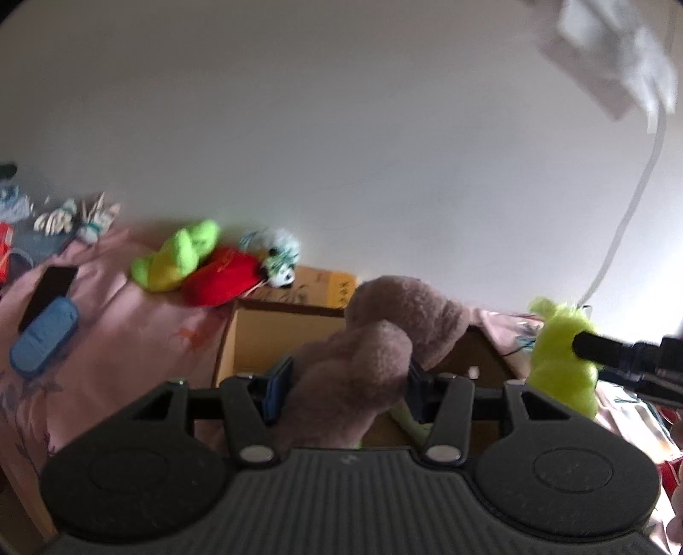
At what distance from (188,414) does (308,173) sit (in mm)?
534

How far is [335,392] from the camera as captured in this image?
10.8cm

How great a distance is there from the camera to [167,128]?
49.0 centimetres

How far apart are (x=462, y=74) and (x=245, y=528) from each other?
64.5cm

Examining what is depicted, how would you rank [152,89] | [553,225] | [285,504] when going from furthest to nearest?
[553,225] → [152,89] → [285,504]

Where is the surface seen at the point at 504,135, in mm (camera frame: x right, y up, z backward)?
(299, 290, -523)

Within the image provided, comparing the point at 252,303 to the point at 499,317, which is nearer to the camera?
the point at 252,303

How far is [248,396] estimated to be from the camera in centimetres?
8.5

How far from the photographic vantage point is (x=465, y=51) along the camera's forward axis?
1.462 feet

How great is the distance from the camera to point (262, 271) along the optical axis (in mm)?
529

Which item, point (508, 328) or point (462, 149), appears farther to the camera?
point (508, 328)

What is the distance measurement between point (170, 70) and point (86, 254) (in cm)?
39.8

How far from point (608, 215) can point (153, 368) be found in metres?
0.98

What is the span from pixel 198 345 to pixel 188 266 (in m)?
0.13

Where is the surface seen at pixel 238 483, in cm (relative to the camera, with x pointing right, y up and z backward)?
(-2.2, -3.9, -5.0)

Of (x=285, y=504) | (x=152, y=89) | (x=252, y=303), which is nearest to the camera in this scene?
(x=285, y=504)

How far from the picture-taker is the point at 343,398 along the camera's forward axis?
0.350 feet

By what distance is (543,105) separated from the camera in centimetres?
48.7

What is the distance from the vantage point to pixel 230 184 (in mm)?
553

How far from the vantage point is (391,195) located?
0.58 metres

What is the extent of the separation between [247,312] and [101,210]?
1.664 feet

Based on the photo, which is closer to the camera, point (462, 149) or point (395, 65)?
point (395, 65)

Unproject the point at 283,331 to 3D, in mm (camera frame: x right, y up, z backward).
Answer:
(-78, -54, -352)
